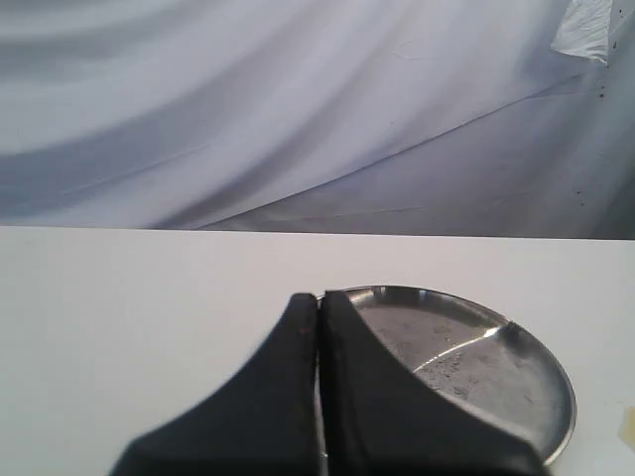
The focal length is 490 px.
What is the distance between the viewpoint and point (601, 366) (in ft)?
1.404

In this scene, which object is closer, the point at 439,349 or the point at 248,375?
the point at 248,375

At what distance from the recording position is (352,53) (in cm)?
96.0

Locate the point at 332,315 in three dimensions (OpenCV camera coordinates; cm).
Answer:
(0.4, 2.1, 10.2)

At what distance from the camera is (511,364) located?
1.342 feet

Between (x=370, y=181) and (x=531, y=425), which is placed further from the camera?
(x=370, y=181)

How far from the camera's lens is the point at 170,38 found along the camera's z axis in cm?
92.4

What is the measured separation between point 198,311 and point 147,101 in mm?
599

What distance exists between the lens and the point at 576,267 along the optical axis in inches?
23.37

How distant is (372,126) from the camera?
1.034 meters

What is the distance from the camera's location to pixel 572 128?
1017 mm

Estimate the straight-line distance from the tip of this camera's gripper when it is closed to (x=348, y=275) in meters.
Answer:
0.460

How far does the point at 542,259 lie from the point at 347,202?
54.8cm

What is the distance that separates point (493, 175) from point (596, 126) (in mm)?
217

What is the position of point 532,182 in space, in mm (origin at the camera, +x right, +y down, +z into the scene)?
(474, -72, 1076)

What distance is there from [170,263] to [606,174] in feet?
3.014

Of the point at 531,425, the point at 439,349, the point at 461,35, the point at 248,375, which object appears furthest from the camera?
the point at 461,35

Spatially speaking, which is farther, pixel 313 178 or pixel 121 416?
pixel 313 178

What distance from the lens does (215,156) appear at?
3.400 ft

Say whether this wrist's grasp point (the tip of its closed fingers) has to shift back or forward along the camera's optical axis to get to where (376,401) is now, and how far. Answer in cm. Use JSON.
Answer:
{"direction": "back", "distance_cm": 5.0}

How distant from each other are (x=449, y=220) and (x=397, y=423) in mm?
1118

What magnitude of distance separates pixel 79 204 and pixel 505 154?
35.84 inches

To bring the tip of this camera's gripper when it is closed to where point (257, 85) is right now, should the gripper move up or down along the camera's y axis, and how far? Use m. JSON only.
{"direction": "up", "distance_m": 0.292}

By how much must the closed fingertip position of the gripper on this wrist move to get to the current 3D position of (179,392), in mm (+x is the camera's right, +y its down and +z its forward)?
(-112, 111, 278)

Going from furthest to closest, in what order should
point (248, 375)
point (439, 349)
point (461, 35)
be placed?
point (461, 35), point (439, 349), point (248, 375)

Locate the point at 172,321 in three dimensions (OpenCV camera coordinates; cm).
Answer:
(-14.3, 10.5, 48.8)

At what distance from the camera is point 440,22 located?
938mm
